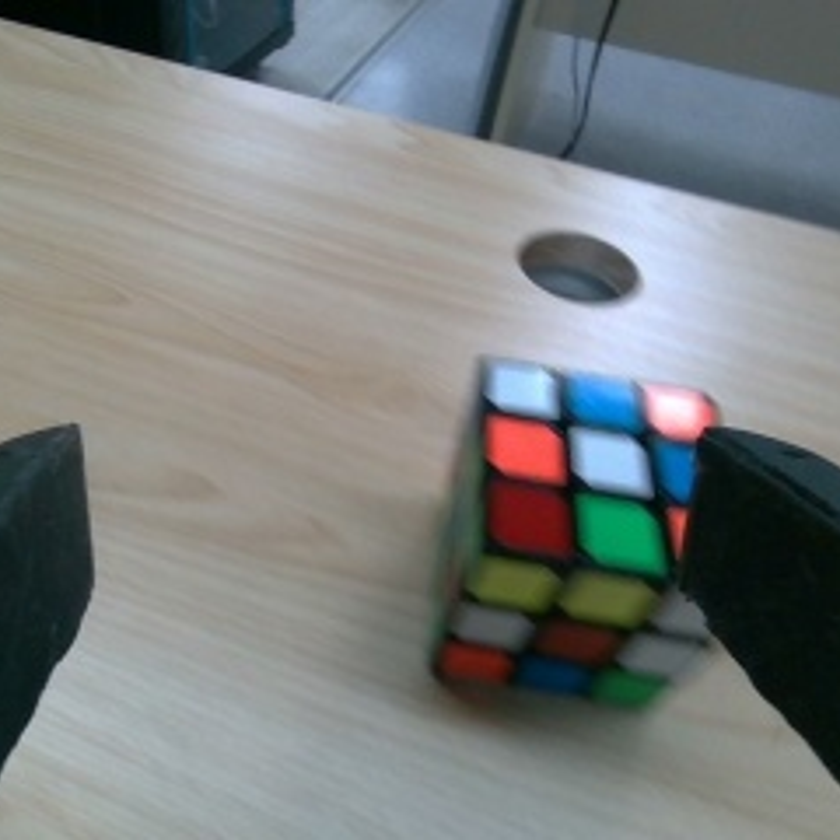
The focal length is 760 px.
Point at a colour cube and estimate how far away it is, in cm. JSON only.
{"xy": [575, 533], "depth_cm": 15.1}
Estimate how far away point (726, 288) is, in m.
0.31
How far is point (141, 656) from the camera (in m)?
0.18
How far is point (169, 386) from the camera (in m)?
0.25
